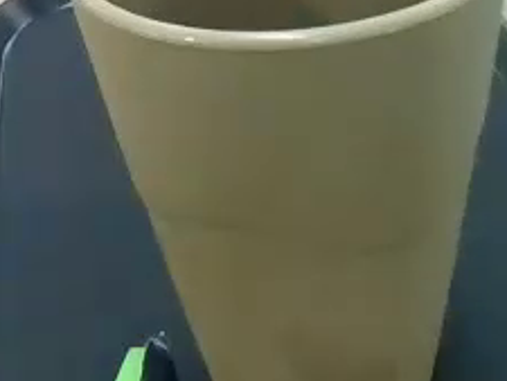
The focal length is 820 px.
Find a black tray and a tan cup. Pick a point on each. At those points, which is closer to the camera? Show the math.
Black tray: at (55, 278), depth ≈ 28.8 cm
Tan cup: at (294, 255), depth ≈ 15.3 cm
Compare the depths: 15.3 < 28.8
Answer: tan cup
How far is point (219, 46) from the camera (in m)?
0.12
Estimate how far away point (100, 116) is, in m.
0.36
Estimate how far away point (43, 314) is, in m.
0.27
